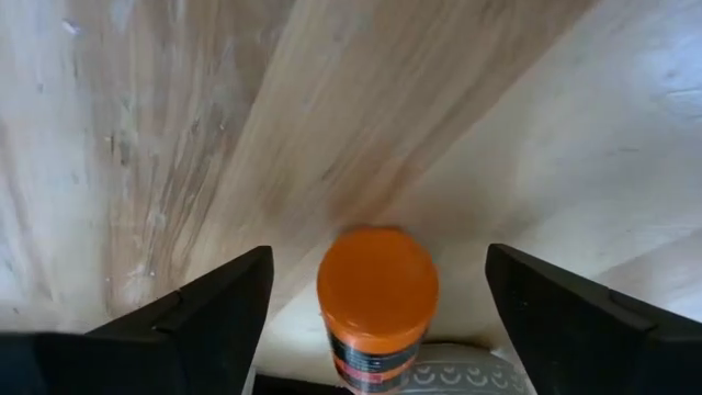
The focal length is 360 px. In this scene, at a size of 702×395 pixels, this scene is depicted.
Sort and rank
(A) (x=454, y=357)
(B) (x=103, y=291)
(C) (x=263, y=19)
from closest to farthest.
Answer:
(C) (x=263, y=19), (B) (x=103, y=291), (A) (x=454, y=357)

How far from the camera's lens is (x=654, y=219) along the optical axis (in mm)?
103

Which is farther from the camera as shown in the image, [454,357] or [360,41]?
[454,357]

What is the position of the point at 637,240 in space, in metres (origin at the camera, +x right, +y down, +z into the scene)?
(0.090, 0.013, 0.111)

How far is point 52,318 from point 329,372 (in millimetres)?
164

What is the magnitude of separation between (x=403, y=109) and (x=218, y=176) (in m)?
0.050

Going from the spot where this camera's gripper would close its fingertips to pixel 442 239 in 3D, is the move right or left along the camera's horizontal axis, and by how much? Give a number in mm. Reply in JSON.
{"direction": "right", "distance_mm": 18}

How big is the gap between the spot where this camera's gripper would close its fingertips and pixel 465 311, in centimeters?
6.9

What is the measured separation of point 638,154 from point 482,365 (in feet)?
0.401

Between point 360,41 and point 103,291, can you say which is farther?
point 103,291

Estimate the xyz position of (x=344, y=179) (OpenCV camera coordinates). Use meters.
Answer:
(-0.002, -0.006, 0.092)

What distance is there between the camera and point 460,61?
0.217 feet

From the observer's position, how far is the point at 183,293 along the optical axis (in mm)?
72

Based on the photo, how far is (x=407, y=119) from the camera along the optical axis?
77mm

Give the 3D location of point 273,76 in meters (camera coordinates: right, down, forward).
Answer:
(-0.016, -0.024, 0.069)

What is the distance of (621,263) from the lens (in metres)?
0.123

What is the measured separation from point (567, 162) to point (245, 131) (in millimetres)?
77

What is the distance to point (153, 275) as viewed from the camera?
0.452ft

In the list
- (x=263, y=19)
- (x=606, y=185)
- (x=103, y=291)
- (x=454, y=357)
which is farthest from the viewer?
(x=454, y=357)

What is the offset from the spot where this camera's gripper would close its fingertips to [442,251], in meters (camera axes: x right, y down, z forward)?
(0.020, -0.002, 0.009)

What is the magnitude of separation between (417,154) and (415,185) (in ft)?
0.038

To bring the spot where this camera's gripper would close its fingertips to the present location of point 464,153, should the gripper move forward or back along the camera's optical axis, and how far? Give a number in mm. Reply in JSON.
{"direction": "back", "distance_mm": 25}

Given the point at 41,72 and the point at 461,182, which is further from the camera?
the point at 461,182

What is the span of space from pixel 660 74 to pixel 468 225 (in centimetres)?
5.6

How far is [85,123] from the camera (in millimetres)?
79

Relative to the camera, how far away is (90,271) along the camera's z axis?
0.444 ft

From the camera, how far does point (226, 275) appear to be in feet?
0.267
